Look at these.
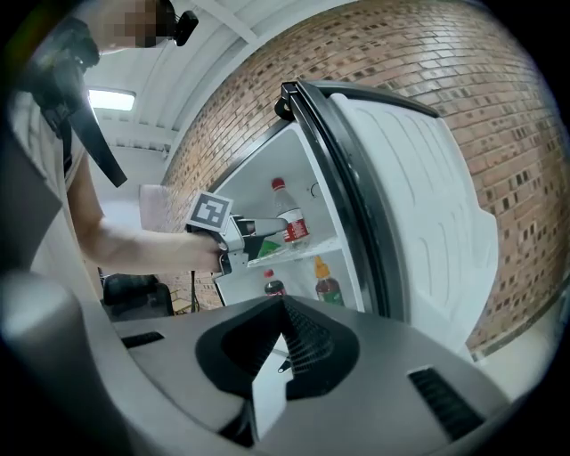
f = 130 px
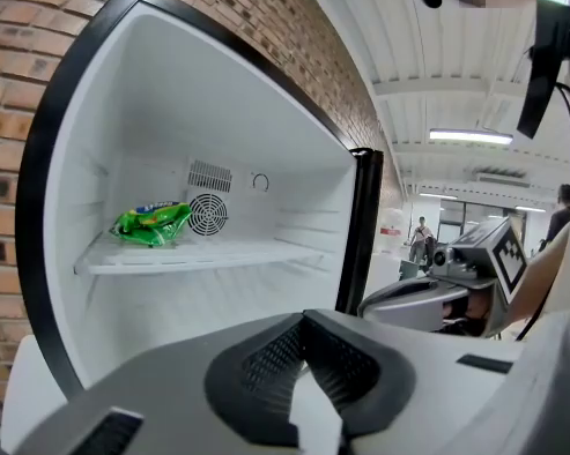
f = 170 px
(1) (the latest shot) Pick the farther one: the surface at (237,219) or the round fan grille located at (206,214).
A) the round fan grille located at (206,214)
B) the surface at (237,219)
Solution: B) the surface at (237,219)
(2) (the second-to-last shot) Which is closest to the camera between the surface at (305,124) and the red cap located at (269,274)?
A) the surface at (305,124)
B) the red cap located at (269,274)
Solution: A) the surface at (305,124)
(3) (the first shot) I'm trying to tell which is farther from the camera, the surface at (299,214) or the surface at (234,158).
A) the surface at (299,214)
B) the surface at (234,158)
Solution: B) the surface at (234,158)
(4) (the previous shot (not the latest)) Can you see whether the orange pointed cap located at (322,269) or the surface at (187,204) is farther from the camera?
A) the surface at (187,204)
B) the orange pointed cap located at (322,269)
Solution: A) the surface at (187,204)
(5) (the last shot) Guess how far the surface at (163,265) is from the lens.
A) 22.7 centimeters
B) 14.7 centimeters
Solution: B) 14.7 centimeters
